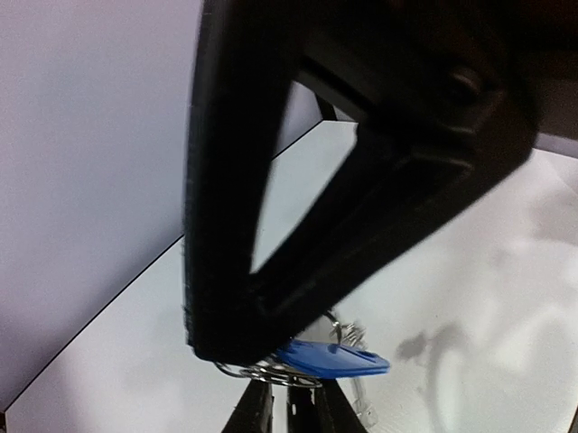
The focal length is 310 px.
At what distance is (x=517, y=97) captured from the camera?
42mm

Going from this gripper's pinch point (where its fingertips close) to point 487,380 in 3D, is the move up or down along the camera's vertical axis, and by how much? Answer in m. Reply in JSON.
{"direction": "down", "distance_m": 0.112}

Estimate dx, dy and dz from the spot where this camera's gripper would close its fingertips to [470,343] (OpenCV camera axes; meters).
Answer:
(0.204, 0.083, 0.183)

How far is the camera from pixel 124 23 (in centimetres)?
45.3

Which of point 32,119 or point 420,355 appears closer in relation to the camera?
point 420,355

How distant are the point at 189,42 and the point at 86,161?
315mm

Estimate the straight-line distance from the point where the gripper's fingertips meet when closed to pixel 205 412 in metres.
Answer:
0.315

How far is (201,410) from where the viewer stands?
0.329 metres

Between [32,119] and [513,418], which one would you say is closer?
[513,418]

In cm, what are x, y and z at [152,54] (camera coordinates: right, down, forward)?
(-25.3, -31.9, 51.2)

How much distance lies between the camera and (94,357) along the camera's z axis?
1.492 feet

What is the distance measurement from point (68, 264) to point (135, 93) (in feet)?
1.185

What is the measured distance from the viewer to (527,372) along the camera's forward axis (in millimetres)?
220

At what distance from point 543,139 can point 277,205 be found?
0.568 meters

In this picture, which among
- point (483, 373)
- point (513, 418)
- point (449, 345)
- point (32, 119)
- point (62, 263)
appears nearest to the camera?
point (513, 418)

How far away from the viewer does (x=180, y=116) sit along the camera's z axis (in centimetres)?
59.3

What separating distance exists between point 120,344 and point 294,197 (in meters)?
0.426

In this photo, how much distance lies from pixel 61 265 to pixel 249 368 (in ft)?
1.986

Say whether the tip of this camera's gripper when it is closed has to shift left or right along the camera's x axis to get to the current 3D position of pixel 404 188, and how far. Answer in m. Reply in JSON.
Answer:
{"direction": "right", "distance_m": 0.022}

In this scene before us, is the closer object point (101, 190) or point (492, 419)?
point (492, 419)

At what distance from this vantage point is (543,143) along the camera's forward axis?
0.451 metres

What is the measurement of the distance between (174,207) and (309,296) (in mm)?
629

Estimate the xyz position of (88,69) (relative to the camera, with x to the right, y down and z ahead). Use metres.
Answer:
(-0.350, -0.267, 0.441)

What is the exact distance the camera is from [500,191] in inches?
16.11

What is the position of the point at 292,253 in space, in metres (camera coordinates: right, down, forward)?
(0.002, 0.008, 0.070)

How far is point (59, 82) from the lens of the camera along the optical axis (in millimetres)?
413

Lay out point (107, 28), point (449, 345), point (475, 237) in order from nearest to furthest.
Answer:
point (449, 345) < point (475, 237) < point (107, 28)
